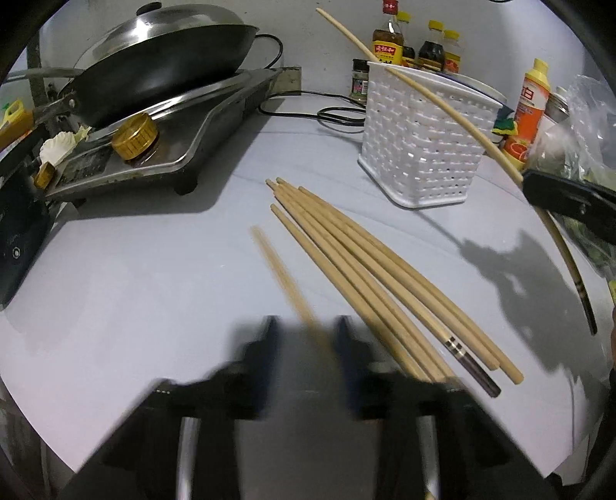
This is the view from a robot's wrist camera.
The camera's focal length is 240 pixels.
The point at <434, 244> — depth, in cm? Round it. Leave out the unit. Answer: 17
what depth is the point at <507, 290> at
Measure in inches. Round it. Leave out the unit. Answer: 5
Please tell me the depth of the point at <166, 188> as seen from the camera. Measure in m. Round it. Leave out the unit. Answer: 0.22
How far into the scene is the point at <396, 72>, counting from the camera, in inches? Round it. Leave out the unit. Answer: 5
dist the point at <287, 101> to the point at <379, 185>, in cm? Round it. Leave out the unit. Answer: 36
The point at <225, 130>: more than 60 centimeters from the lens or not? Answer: No
